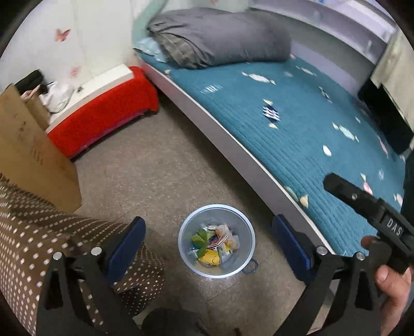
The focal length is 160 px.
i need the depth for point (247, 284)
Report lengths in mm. roughly 595 millimeters
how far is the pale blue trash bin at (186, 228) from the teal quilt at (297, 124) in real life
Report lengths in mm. roughly 541 millimeters
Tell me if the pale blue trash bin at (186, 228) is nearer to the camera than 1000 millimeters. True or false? true
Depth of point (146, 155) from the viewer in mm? roughly 930 millimeters
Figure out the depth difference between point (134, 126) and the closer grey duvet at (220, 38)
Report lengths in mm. roughly 486 millimeters
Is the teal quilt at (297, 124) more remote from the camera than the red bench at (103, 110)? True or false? false
